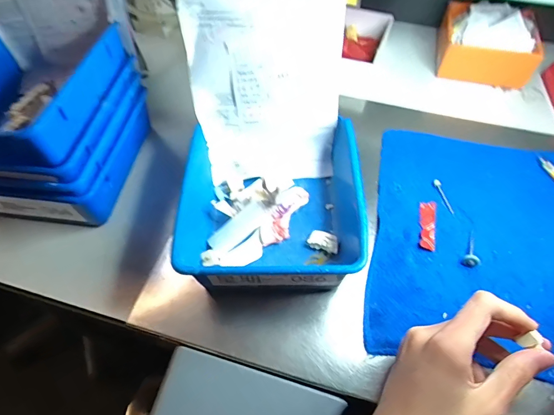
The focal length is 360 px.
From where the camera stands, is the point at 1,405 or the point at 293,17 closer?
the point at 293,17

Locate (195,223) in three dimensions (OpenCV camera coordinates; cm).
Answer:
(-7.8, 1.5, 35.1)

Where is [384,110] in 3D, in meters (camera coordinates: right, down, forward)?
(0.154, -0.139, 0.522)

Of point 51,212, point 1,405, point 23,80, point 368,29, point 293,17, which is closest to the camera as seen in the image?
point 293,17

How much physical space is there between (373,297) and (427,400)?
0.110 meters

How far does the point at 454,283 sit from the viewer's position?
13.60 inches

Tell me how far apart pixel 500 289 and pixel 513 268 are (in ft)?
0.104

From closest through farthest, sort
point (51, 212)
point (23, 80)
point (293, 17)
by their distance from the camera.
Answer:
1. point (293, 17)
2. point (51, 212)
3. point (23, 80)

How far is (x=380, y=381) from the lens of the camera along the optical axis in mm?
303

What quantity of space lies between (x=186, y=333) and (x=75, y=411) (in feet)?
3.628

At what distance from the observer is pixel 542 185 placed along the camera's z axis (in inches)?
16.32

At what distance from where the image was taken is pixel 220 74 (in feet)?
1.182

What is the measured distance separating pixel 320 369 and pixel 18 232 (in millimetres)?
355

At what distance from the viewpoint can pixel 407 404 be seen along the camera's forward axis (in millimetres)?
242

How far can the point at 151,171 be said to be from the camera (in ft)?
1.427

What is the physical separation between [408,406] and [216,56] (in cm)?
33.0

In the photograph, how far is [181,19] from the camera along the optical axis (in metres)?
0.328

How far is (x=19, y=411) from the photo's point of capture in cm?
108.2

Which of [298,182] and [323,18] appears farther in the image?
[298,182]

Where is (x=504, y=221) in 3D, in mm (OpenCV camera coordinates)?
(245, 15, 393)

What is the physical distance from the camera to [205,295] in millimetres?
345

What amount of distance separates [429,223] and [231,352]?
234mm

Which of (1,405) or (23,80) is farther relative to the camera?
(1,405)
